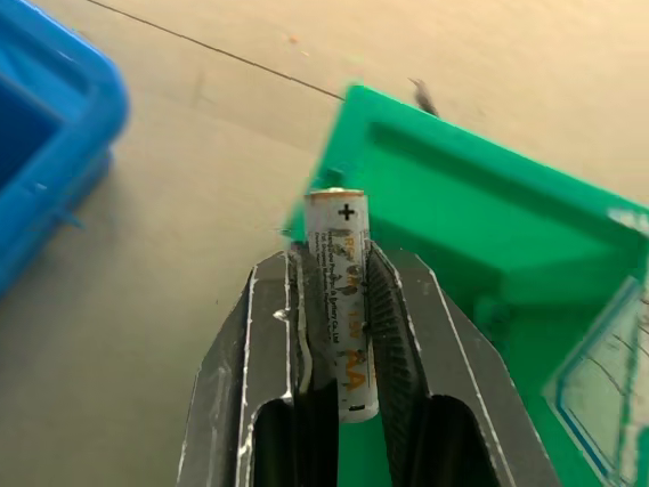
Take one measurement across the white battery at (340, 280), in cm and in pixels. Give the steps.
Actual size: about 4.7 cm
Edges: (334, 188), (350, 422)
Apparent size = sqrt((350 - 334)^2 + (422 - 188)^2) = 235 px
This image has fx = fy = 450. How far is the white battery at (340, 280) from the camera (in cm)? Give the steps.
Depth = focal length * actual size / apparent size = 450 * 4.7 / 235 = 9.0 cm
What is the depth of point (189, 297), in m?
0.181
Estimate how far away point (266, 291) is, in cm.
7.4
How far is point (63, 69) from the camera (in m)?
0.136
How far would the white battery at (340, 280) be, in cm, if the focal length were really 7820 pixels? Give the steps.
Depth = focal length * actual size / apparent size = 7820 * 4.7 / 235 = 156.4 cm
